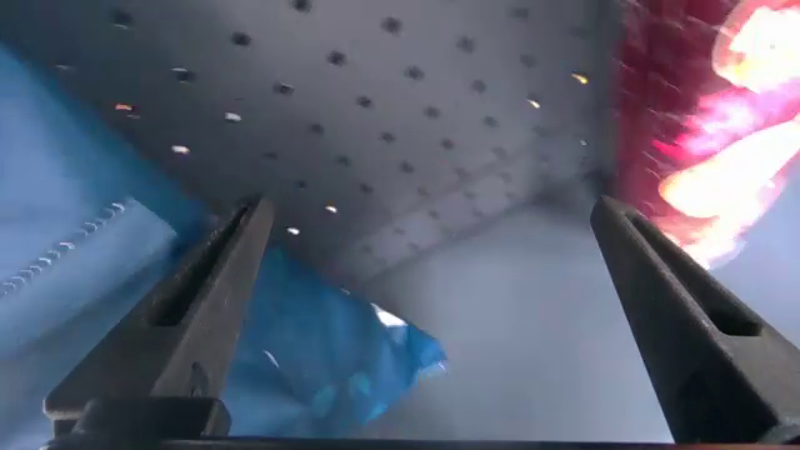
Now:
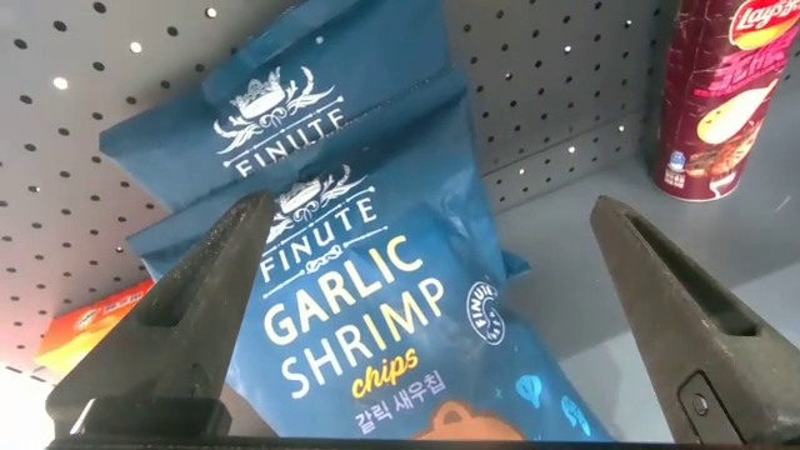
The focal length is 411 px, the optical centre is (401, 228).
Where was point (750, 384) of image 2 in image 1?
on the gripper
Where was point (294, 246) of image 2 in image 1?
out of view
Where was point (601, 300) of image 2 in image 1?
[537, 424]
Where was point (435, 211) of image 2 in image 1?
out of view
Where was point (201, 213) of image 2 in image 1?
out of view
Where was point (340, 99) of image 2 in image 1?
out of view
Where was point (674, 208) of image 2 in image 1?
hidden
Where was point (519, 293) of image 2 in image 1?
[423, 404]
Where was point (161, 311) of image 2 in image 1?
on the gripper
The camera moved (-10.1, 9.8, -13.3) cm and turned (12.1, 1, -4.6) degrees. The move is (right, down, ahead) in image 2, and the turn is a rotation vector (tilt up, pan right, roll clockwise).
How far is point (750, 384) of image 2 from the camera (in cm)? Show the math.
Match in image 1: it moves with the camera, so can't triangulate
Depth by eye ≈ 6.7 cm
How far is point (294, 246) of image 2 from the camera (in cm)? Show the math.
Match in image 1: out of view, so can't triangulate
Depth by eye ≈ 20.6 cm
